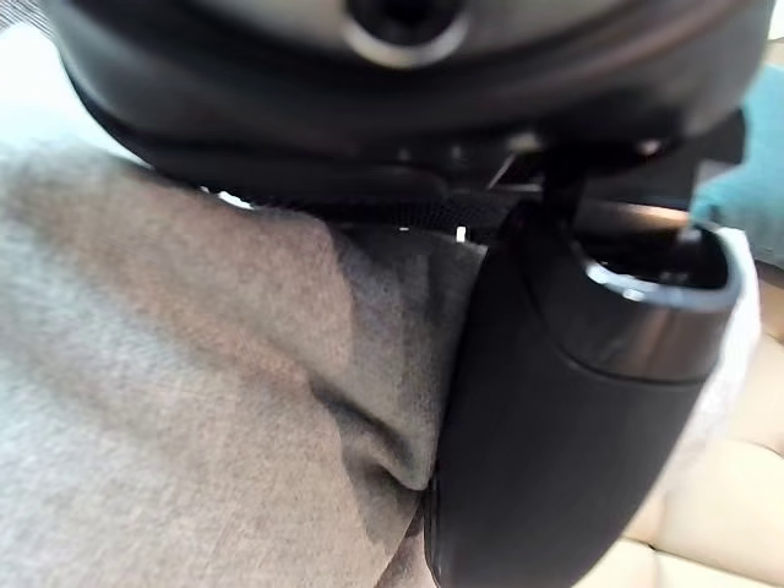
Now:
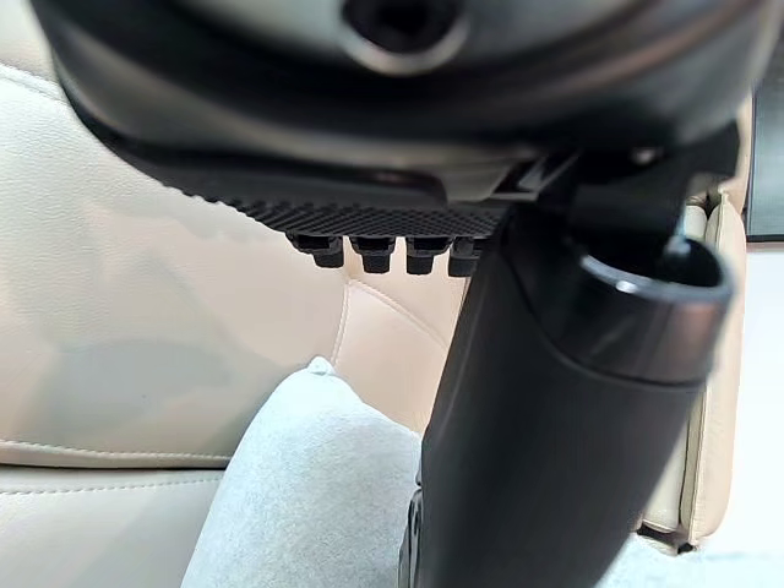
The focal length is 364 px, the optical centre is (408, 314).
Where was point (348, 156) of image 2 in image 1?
moved
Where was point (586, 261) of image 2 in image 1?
on the gripper
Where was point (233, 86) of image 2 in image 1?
on the gripper
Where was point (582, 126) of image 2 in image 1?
on the gripper
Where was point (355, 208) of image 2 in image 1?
on the gripper
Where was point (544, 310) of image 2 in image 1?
on the gripper
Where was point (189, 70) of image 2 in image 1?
on the gripper
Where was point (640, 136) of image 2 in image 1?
on the gripper
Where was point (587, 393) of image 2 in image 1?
on the gripper
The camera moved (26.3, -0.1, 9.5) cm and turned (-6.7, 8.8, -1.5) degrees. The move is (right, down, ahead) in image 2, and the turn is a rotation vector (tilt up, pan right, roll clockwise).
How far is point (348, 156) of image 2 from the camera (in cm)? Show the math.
Match in image 1: it moved, so can't triangulate
Depth by eye: about 4.8 cm
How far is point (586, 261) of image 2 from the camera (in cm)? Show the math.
Match in image 1: it moves with the camera, so can't triangulate
Depth by eye: about 4.5 cm
